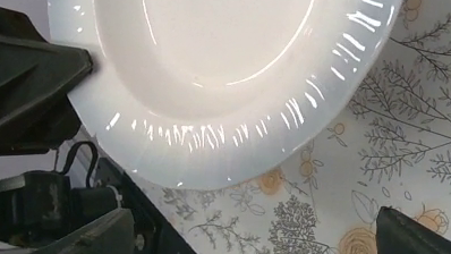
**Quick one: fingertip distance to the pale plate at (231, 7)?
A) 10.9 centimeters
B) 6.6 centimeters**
A

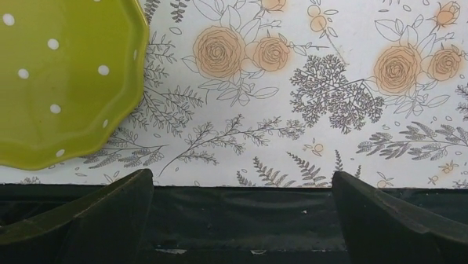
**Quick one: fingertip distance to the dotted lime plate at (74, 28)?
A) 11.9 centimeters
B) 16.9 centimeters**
B

